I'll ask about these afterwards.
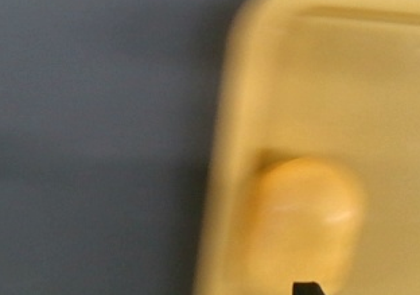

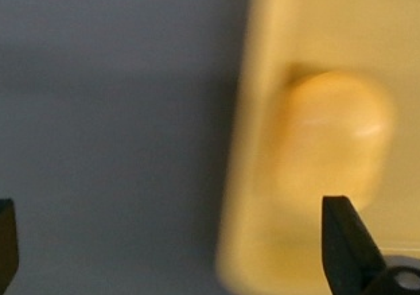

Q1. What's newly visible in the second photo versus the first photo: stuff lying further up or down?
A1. down

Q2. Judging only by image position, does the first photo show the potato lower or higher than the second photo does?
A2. lower

